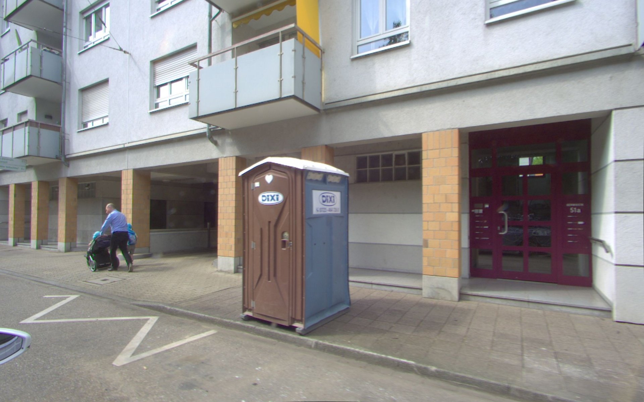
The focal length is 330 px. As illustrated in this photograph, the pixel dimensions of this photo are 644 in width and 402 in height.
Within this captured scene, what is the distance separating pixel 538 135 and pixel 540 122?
135 cm

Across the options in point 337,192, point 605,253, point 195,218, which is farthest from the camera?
point 195,218

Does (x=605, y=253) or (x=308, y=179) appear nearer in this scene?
(x=308, y=179)

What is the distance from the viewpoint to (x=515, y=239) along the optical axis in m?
9.24

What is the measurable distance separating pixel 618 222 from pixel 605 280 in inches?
46.3

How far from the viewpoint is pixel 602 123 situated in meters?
5.27

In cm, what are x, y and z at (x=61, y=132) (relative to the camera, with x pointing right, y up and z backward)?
(-1013, 280, -1281)

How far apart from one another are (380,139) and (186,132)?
554cm

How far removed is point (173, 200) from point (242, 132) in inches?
409

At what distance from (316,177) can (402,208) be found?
11.4 ft

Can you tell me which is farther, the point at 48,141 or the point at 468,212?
the point at 48,141

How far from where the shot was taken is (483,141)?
266 inches

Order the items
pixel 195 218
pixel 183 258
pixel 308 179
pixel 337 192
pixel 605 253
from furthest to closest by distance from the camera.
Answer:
pixel 195 218
pixel 183 258
pixel 605 253
pixel 337 192
pixel 308 179

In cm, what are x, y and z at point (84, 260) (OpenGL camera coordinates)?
(-745, -160, -1032)

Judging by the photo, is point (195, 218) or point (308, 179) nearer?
point (308, 179)

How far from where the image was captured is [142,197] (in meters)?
10.7

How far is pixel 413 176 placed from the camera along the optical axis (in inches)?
288

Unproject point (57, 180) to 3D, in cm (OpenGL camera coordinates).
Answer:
(-1304, 124, -1619)

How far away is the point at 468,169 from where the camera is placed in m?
6.66

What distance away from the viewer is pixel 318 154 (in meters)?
6.91

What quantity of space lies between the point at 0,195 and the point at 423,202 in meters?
21.0

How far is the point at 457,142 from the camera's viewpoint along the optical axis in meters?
5.54

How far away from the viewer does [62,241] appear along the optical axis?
42.2 ft
